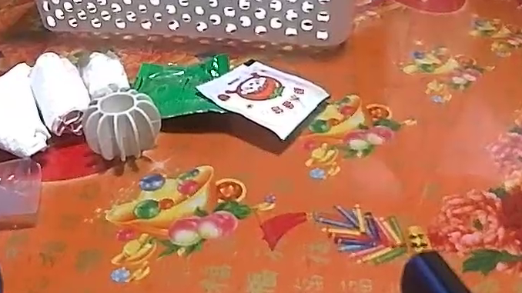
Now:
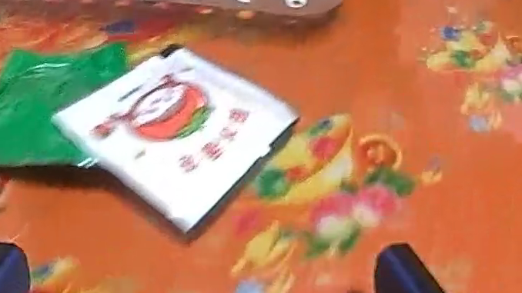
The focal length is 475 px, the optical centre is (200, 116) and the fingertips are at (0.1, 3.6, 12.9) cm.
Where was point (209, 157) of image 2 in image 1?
[287, 108]
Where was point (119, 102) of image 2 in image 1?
[228, 85]
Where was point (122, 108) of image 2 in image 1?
[231, 87]
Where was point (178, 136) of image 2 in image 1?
[268, 98]
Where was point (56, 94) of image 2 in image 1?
[184, 83]
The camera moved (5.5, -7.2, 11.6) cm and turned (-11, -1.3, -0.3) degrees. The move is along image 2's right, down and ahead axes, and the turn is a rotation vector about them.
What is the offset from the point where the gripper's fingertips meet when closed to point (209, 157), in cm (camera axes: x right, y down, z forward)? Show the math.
Match in image 1: (287, 108)
Lens distortion: small
Without the rotation = (287, 108) rotated by (11, 1.3, 0.3) degrees = (301, 16)
Shift in y = 16 - 157 = -141 px
Pixels from centre = 16 - 116 = -100 px
Depth = (focal length × move down - pixels from centre × move ahead) / shift = (475 × (-7.2) - (-100) × 11.6) / (-141) = (-3420 - (-1160)) / (-141) = -2260 / (-141) = 16.0 cm
Right of the camera = (x - centre x) × depth / focal length = (209 - 200) × 16.0 / 475 = 0.3 cm
Down from the camera = (y - centre y) × depth / focal length = (157 - 116) × 16.0 / 475 = 1.4 cm
From the fingertips = (right, down, depth) - fingertips = (0.3, 1.4, 16.0) - (0.1, 3.6, 12.9) = (0.2, -2.2, 3.1) cm
Between the fingers? no
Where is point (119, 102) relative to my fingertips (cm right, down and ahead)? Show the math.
Match in image 1: (228, 85)
Lens distortion: small
Without the rotation = (228, 85) rotated by (11, 1.3, 0.3) degrees = (240, -9)
Shift in x = 240 - 119 = 121 px
Pixels from centre = 240 - 200 = 40 px
Depth = (focal length × move right - pixels from centre × move ahead) / shift = (475 × 5.5 - 40 × 11.6) / 121 = (2612.5 - 464) / 121 = 2148.5 / 121 = 17.8 cm
Right of the camera = (x - centre x) × depth / focal length = (119 - 200) × 17.8 / 475 = -3.0 cm
Down from the camera = (y - centre y) × depth / focal length = (102 - 116) × 17.8 / 475 = -0.5 cm
From the fingertips = (right, down, depth) - fingertips = (-3.0, -0.5, 17.8) - (0.1, 3.6, 12.9) = (-3.1, -4.1, 4.9) cm
Between the fingers? no
